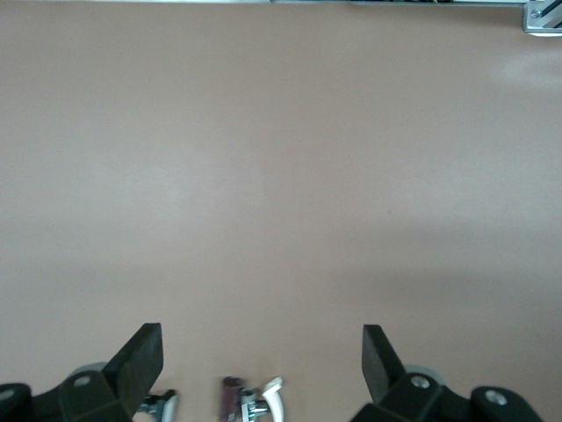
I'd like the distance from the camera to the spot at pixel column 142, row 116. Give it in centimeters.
51.7 centimeters.
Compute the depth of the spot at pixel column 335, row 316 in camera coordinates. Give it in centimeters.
51.6 centimeters.
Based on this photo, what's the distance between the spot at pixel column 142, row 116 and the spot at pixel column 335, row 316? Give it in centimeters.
42.3 centimeters.
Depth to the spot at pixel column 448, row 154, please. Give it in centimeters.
50.5 centimeters.
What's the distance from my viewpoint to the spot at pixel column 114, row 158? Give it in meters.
0.520 meters.
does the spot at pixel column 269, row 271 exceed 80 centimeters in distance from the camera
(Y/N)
N.
